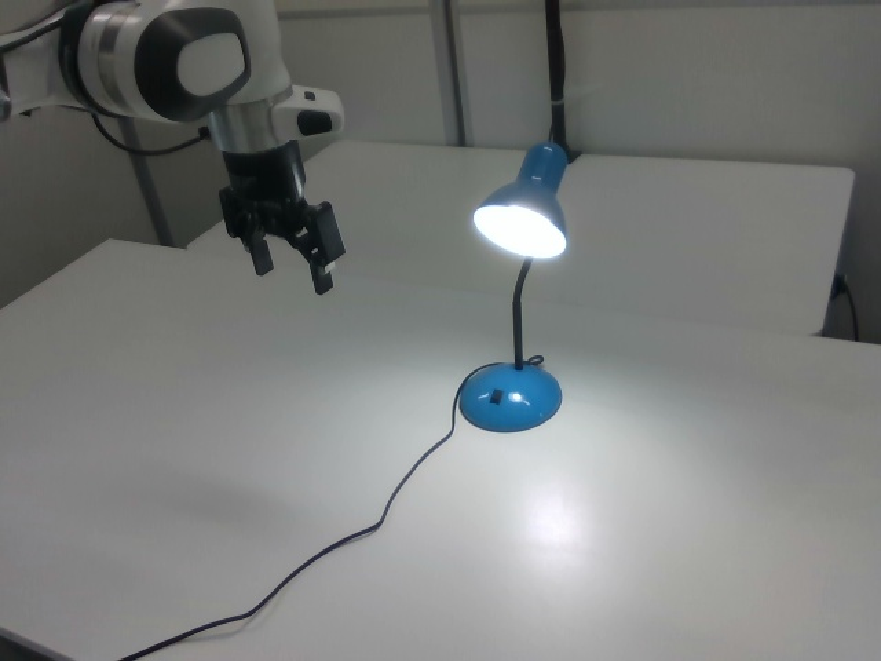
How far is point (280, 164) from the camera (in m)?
0.815
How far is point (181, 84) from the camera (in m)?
0.677
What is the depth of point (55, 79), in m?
0.715
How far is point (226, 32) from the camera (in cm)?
69.7
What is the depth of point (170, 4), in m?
0.678
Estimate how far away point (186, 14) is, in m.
0.680
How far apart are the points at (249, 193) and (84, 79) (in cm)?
18.2
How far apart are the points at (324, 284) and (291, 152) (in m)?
0.143
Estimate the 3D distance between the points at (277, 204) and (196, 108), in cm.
16.6
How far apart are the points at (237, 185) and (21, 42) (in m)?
0.222
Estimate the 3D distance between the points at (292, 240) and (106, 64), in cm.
24.8
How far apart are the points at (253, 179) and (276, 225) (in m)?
0.058
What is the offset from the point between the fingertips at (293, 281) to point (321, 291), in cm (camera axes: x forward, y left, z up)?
-3.4, -3.5, -1.2
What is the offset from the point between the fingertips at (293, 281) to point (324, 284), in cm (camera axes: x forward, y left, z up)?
-4.1, -3.9, -0.5
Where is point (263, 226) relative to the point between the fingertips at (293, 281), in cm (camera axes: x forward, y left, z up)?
-4.0, 2.5, 5.6
